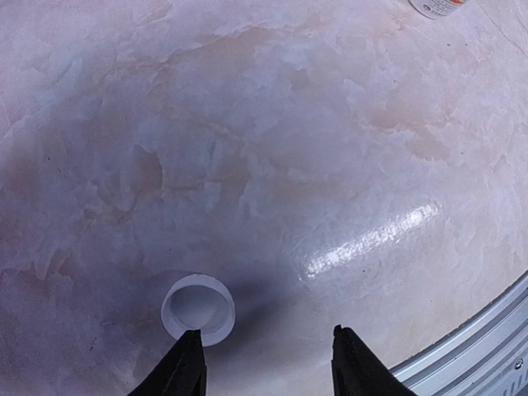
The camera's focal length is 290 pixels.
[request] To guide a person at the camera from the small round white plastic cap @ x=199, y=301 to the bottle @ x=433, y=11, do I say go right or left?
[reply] Right.
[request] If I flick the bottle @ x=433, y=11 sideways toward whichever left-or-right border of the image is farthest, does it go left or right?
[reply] Left.
